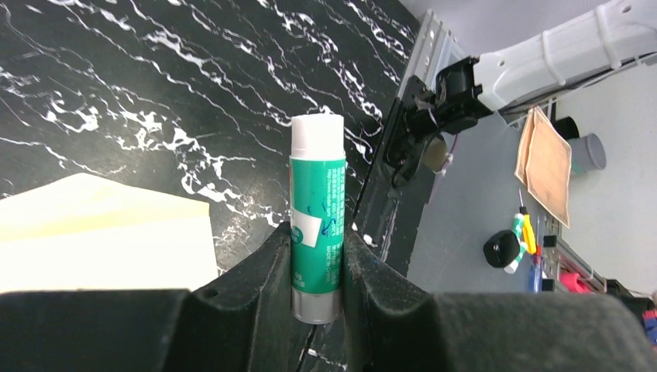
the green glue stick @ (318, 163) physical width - 2cm
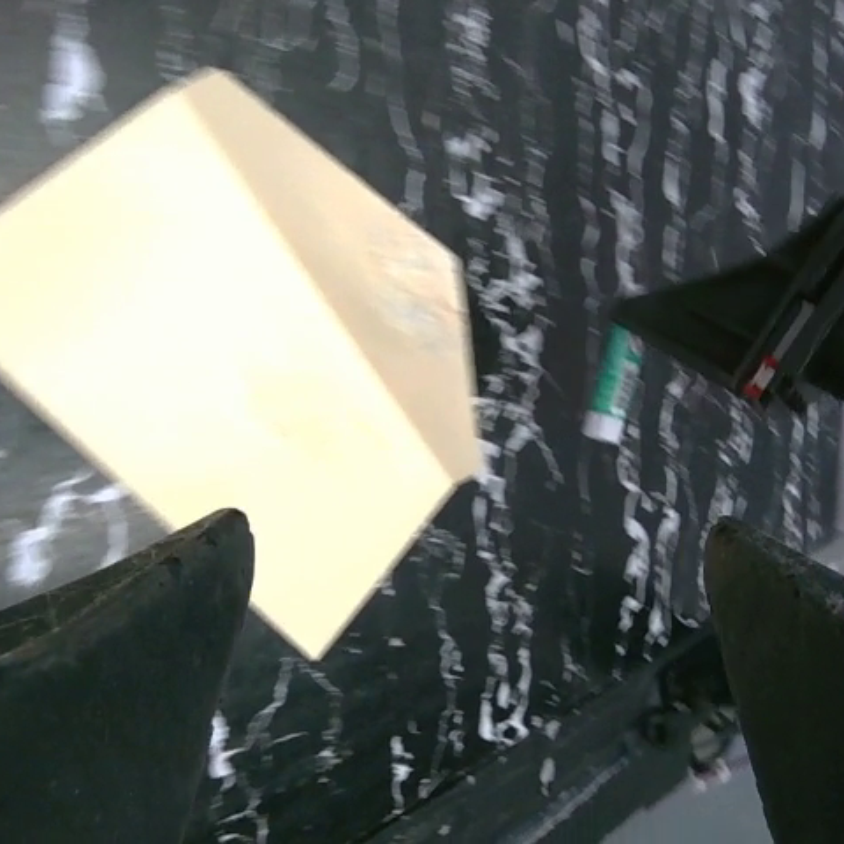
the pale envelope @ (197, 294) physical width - 15cm
